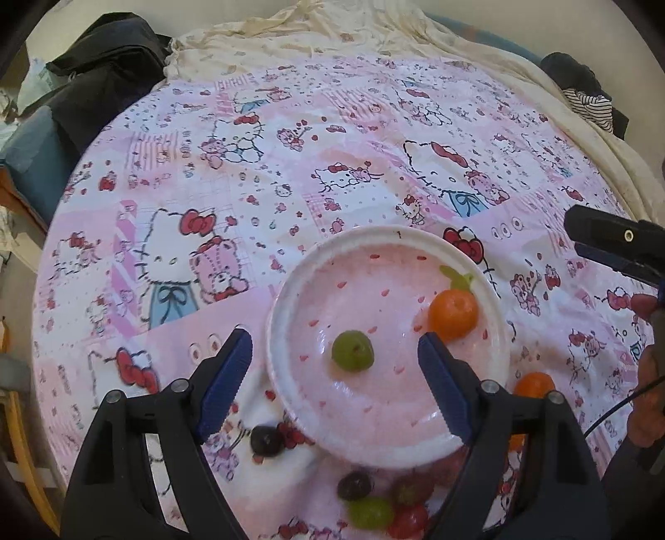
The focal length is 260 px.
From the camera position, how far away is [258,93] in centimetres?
38.7

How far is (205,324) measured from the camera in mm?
180

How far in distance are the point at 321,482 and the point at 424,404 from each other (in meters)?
0.100

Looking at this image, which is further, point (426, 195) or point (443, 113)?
point (443, 113)

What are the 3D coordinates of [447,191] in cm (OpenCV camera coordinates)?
(13.3, -8.8, 27.0)

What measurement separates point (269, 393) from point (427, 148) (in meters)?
0.339

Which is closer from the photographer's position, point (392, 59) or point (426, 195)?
point (426, 195)

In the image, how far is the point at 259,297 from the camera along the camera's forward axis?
0.637ft

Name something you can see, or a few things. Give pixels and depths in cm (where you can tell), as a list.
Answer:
- cream blanket (332,37)
- striped garment (589,99)
- orange mandarin (452,314): 18.2 cm
- pink plate (290,290): 19.4 cm
- quilt (290,145): 30.6 cm
- green grape (352,350): 17.1 cm

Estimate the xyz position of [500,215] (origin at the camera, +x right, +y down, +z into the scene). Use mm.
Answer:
(198, -61, 254)

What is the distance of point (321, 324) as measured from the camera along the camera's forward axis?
0.203 meters

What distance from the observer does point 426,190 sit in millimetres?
258

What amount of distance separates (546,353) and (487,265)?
4.47 inches

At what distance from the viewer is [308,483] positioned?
130mm

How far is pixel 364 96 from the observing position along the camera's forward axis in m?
0.370

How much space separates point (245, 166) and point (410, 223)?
201mm

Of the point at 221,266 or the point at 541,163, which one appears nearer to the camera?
the point at 221,266

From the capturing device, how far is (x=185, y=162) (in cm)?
26.9
